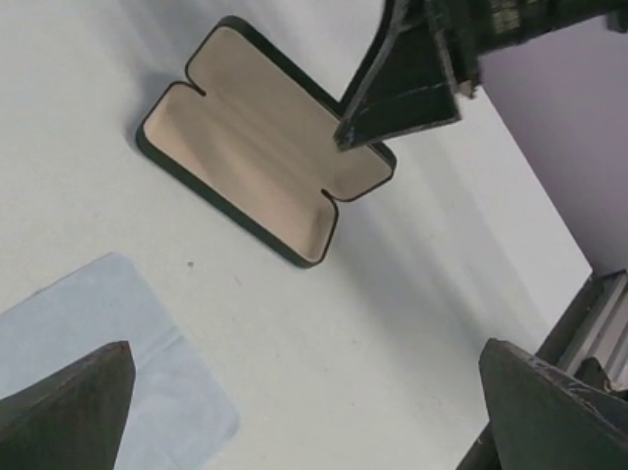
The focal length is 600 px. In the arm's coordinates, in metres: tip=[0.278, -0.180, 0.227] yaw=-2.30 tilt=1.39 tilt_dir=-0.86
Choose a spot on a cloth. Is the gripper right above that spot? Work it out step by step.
Cloth: at (77, 316)
Going straight down, the gripper lands at: (57, 461)
Gap right in the image ≈ -0.002 m
Gap up in the image ≈ 0.080 m
Image right, in the arm's axes = (cos(yaw), sin(yaw)) = (cos(-2.30), sin(-2.30)) = (-0.666, -0.746)
Image up, in the arm's axes = (-sin(yaw), cos(yaw)) = (0.746, -0.666)
Move = gap right · image right + gap up · image up = -0.002 · (-0.666, -0.746) + 0.080 · (0.746, -0.666) = (0.061, -0.052) m
Goal = tip + move = (0.278, -0.180) + (0.061, -0.052) = (0.339, -0.232) m
Distance to move = √(0.061² + (-0.052)²) = 0.080 m
Lined up (within 0.02 m)? 0.080 ≥ 0.02, so no
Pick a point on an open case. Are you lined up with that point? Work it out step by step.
Open case: at (253, 136)
Going straight down, the gripper lands at: (57, 461)
Gap right in the image ≈ 0.102 m
Gap up in the image ≈ 0.253 m
Image right, in the arm's axes = (cos(yaw), sin(yaw)) = (cos(-2.30), sin(-2.30)) = (-0.666, -0.746)
Image up, in the arm's axes = (-sin(yaw), cos(yaw)) = (0.746, -0.666)
Move = gap right · image right + gap up · image up = 0.102 · (-0.666, -0.746) + 0.253 · (0.746, -0.666) = (0.121, -0.245) m
Goal = tip + move = (0.278, -0.180) + (0.121, -0.245) = (0.399, -0.425) m
Distance to move = √(0.121² + (-0.245)²) = 0.273 m
Lined up (within 0.02 m)? 0.273 ≥ 0.02, so no
